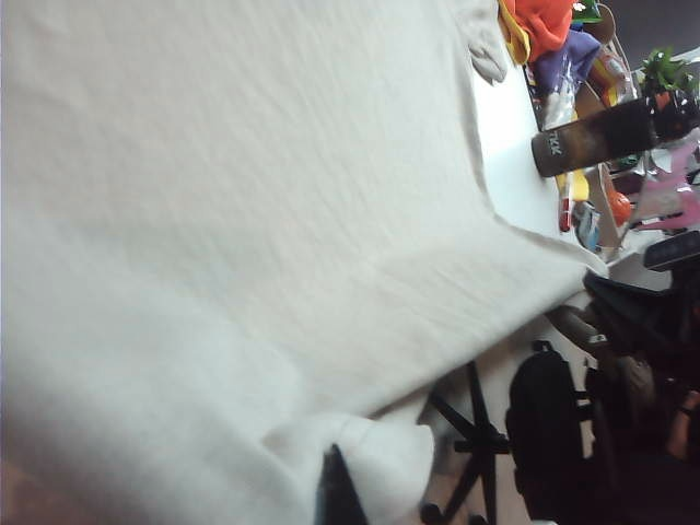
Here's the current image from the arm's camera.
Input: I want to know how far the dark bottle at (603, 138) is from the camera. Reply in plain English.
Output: 26.7 inches from the camera.
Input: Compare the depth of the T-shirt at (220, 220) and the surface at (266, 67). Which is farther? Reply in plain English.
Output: The surface at (266, 67) is the farther one.
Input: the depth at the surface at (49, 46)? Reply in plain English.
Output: 7.0 inches from the camera.
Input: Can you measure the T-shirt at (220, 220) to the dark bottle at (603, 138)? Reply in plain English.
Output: That's roughly 24.5 inches.
